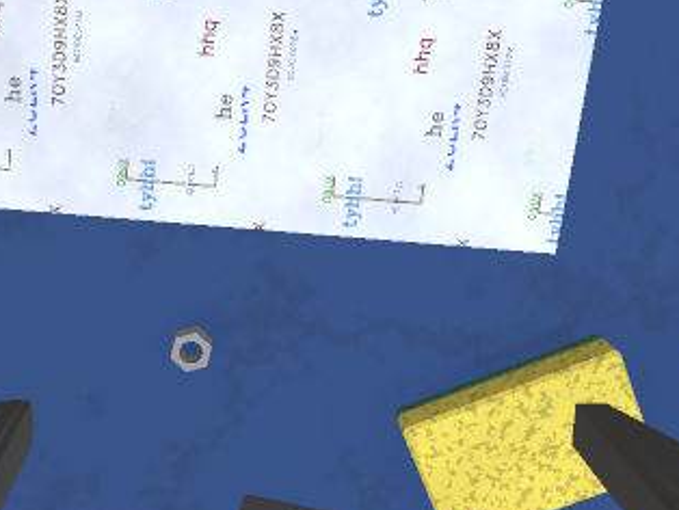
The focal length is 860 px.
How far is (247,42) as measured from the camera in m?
0.41

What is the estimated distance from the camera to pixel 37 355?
1.438 ft

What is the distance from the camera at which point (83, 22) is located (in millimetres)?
394

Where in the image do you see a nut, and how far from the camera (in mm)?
(184, 357), 442 mm

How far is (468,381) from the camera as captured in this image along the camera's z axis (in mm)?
468

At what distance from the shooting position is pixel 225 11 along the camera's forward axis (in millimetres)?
401

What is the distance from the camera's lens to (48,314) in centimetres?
43.3

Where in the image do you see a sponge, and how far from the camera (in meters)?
(513, 437), 0.452 meters

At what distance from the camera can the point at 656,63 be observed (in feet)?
1.42
